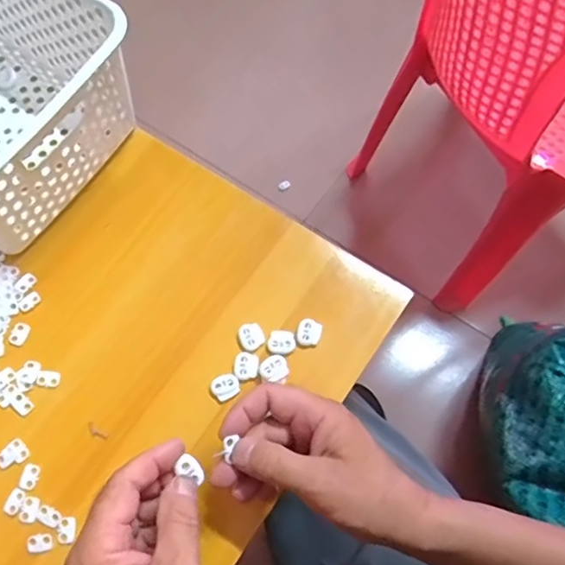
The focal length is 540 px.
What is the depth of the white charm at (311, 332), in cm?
44.2
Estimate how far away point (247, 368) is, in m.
0.433
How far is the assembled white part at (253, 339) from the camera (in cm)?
44.4
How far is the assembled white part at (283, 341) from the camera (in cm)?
44.0
